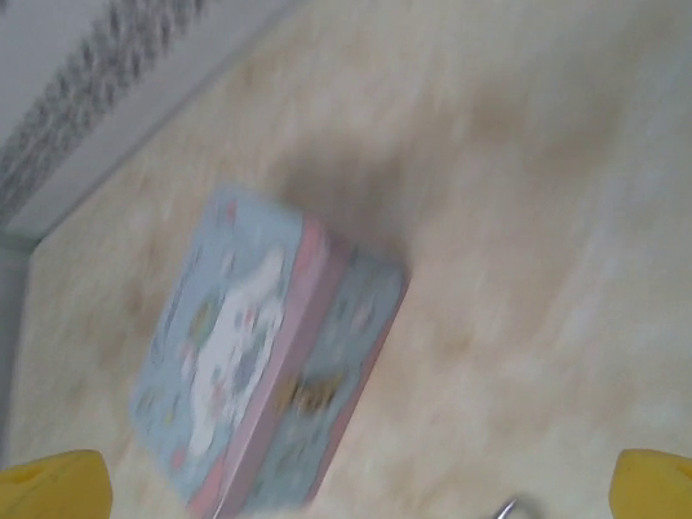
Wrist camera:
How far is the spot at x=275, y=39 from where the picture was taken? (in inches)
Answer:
Approximately 19.0in.
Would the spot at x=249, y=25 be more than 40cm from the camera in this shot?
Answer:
Yes.
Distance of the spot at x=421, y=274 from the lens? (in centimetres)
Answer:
Approximately 30.3cm.
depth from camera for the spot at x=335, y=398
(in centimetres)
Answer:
Approximately 29.3cm.
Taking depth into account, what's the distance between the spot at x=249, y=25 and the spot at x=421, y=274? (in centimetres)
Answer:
Approximately 35.3cm.
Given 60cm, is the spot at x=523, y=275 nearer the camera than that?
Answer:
Yes.
